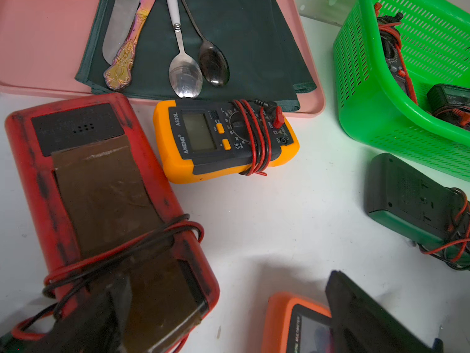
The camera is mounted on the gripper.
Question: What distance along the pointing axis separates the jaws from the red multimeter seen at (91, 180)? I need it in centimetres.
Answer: 6.3 centimetres along the approach axis.

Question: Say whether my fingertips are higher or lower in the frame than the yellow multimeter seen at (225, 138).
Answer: The fingertips are lower in the frame.

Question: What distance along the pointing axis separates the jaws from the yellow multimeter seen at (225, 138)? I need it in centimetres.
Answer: 11.2 centimetres along the approach axis.

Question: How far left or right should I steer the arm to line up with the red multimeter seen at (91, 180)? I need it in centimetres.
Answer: My estimate is 9.8 centimetres to the left.

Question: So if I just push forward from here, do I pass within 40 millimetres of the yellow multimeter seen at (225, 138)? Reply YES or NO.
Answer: YES

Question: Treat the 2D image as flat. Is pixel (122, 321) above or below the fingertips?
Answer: In the 2D image, pixel (122, 321) is below the fingertips.

